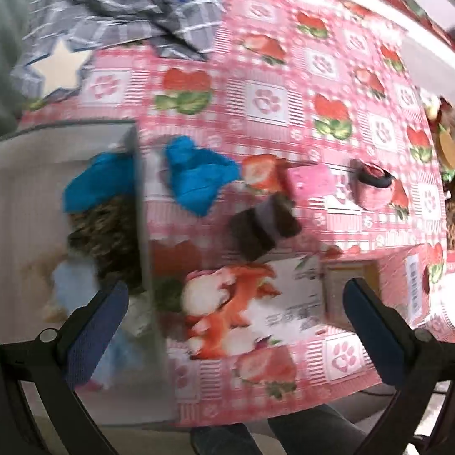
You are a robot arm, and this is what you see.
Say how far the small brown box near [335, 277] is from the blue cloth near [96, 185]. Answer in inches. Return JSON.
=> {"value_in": 10.4}
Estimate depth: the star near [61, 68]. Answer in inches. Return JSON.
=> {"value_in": 10.9}
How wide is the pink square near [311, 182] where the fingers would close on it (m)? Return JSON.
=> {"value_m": 0.044}
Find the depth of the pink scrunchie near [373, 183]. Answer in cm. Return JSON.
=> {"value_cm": 34.3}
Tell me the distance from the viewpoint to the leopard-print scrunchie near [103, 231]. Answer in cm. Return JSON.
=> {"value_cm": 22.3}
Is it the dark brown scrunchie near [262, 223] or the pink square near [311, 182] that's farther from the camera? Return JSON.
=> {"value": "pink square"}
